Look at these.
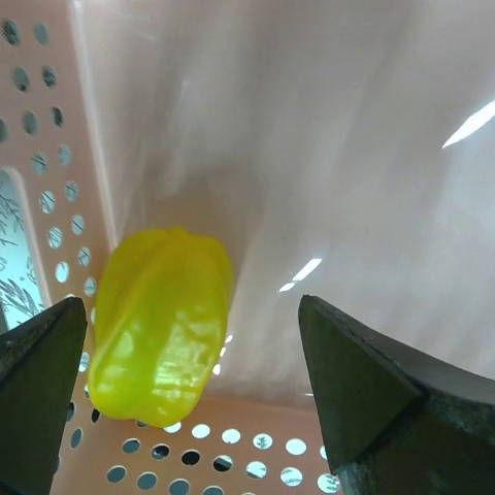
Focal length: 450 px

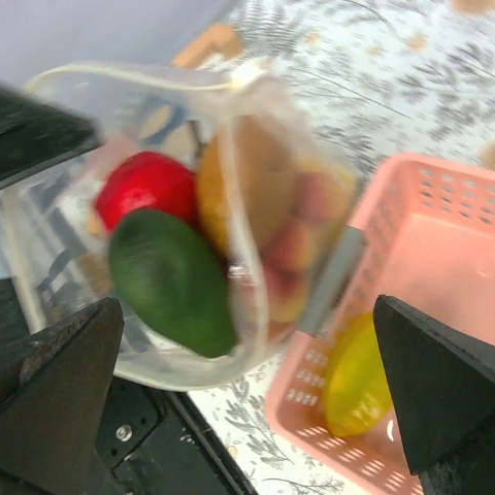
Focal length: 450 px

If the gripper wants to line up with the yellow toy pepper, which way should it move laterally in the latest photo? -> right
